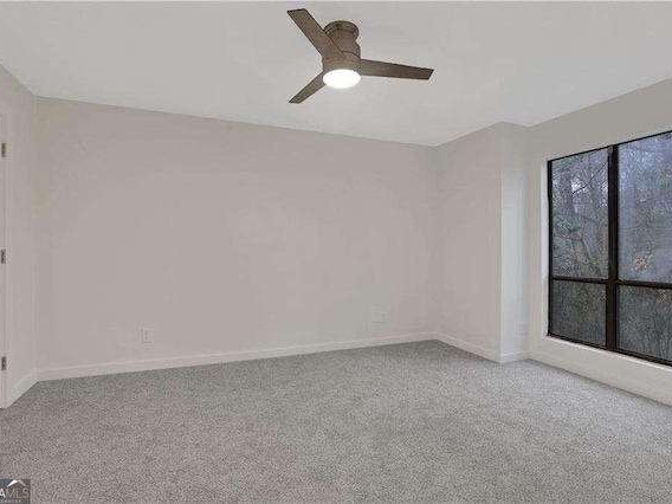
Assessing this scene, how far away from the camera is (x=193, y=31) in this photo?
2.30m

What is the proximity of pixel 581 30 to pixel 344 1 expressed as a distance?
1.47 meters

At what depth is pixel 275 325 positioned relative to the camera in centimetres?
409

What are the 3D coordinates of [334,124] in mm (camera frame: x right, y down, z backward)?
(-19, -1355, -4035)

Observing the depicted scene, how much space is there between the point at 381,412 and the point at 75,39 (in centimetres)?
320

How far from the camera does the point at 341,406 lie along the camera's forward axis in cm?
282

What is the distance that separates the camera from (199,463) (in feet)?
6.81

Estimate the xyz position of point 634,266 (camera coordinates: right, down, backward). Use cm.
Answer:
(254, 12, -324)

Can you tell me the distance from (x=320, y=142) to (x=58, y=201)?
2588 millimetres

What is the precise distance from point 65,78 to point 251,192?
69.1 inches

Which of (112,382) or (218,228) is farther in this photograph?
(218,228)

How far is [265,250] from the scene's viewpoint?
4.04 m

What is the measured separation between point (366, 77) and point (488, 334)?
288 centimetres

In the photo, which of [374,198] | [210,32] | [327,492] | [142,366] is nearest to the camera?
[327,492]

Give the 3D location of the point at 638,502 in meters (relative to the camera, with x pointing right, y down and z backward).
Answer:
(1.41, 1.17, -1.78)

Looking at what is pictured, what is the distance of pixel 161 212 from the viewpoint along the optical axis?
3.65 meters

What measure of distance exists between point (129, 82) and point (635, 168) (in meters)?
4.25

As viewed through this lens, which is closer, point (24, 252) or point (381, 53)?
point (381, 53)

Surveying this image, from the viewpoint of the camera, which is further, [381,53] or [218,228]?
[218,228]

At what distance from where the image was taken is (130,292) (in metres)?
3.56

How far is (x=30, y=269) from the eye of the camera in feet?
10.4

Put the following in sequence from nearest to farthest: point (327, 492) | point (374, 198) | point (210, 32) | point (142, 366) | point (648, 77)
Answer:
point (327, 492) < point (210, 32) < point (648, 77) < point (142, 366) < point (374, 198)

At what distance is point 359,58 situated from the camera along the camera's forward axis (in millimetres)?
2235
